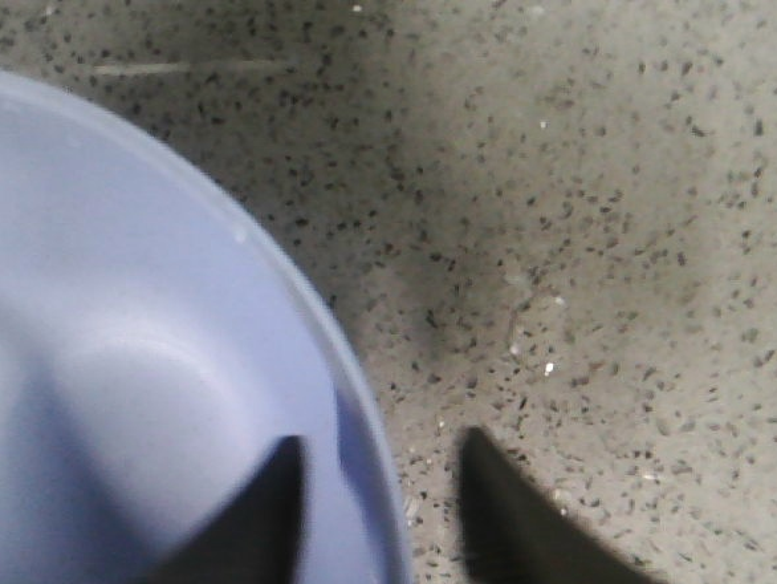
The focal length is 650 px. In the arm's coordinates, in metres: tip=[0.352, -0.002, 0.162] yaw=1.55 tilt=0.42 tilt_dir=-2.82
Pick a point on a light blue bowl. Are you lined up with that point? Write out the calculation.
Light blue bowl: pixel (143, 341)
Spot straight below the gripper: (412, 442)
Gap right in the image ≈ -0.060 m
Gap up in the image ≈ 0.027 m
Image right, in the arm's axes = (cos(yaw), sin(yaw)) = (cos(1.55), sin(1.55)) = (0.021, 1.000)
Image up, in the arm's axes = (-sin(yaw), cos(yaw)) = (-1.000, 0.021)
Move = gap right * image right + gap up * image up = -0.060 * (0.021, 1.000) + 0.027 * (-1.000, 0.021) = (-0.028, -0.059) m
New position = tip + move = (0.352, -0.002) + (-0.028, -0.059) = (0.324, -0.061) m
Distance to move = sqrt((-0.028)^2 + (-0.059)^2) = 0.065 m
Lined up (within 0.02 m)? 0.065 >= 0.02, so no
